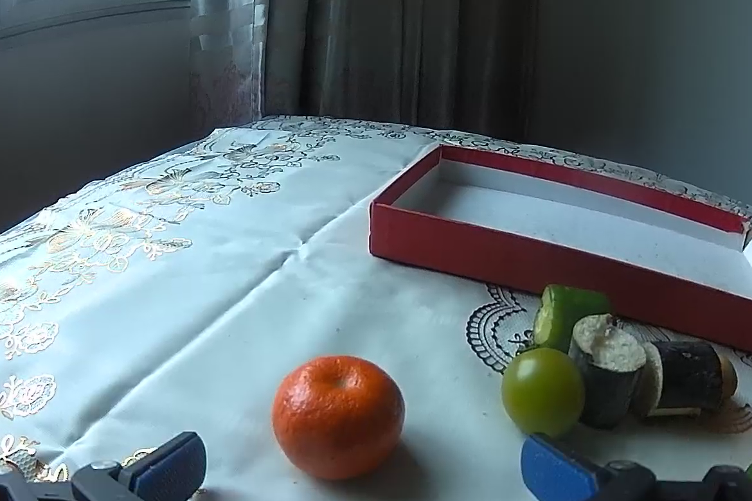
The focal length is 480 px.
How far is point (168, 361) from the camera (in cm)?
20.7
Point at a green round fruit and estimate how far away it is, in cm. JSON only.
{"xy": [544, 389], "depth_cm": 16.5}
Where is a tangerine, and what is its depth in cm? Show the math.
Position in the image: (337, 412)
Opposite edges: (272, 418), (403, 418)
Span in the image = 403 − 272 = 131 px
Physical span ≈ 4.4 cm
Depth = focal length × physical span ÷ span in the image = 480 × 4.4 ÷ 131 = 16.1 cm
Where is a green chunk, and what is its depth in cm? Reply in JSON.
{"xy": [565, 305], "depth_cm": 21.0}
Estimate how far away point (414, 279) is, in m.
0.275
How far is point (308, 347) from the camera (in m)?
0.220
